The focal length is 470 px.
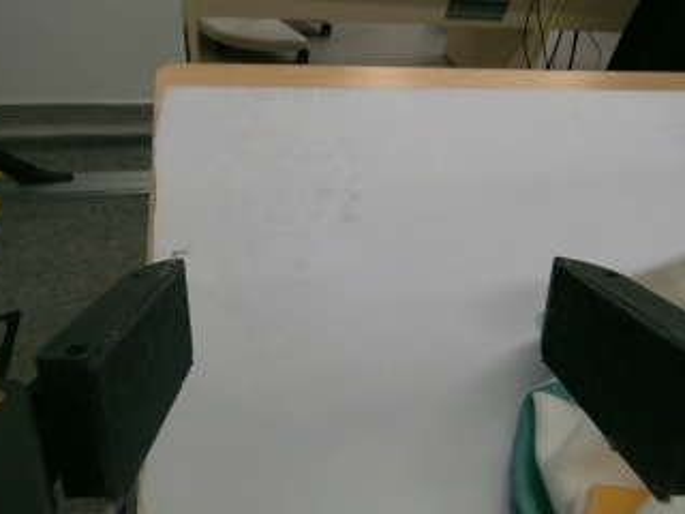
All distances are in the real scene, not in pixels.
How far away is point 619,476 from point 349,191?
0.216 metres

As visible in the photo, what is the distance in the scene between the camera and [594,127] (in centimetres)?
44.4

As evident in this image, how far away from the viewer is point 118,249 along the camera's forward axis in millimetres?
1034

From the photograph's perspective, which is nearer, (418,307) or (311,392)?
(311,392)

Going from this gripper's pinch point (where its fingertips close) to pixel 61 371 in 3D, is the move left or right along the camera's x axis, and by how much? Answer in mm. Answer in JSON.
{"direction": "left", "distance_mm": 43}

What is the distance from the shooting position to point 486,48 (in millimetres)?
1780

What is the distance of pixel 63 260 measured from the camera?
3.255 ft

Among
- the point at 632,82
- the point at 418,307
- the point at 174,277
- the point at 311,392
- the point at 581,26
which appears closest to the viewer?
the point at 174,277

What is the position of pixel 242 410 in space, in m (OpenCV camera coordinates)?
(-0.044, 0.067, 0.200)

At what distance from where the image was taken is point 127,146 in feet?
4.273

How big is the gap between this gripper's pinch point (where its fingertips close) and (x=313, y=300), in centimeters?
13.8

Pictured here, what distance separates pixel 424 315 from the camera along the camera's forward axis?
0.253 metres

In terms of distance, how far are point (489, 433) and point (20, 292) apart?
1019 millimetres

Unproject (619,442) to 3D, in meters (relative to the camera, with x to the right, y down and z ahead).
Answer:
(0.047, 0.032, 0.081)

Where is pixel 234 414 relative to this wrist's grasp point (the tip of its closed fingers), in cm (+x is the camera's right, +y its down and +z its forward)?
(-5.1, 6.0, 8.4)

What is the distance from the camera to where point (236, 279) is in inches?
9.91

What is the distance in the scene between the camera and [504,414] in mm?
218

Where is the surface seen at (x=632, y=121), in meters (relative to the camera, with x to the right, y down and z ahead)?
(0.282, -0.133, 0.465)

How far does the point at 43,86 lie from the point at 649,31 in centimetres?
169.0

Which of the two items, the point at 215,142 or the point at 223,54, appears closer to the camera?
the point at 215,142

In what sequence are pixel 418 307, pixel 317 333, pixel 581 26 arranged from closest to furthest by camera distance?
1. pixel 317 333
2. pixel 418 307
3. pixel 581 26

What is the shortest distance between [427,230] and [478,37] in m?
1.787

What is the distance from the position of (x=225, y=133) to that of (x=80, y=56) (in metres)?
1.150

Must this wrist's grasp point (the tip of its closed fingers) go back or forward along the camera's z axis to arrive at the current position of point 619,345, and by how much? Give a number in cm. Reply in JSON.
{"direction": "back", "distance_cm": 3.2}

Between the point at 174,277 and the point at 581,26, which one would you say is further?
the point at 581,26

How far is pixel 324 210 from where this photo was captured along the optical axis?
0.303 m

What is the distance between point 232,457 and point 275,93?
0.317 meters
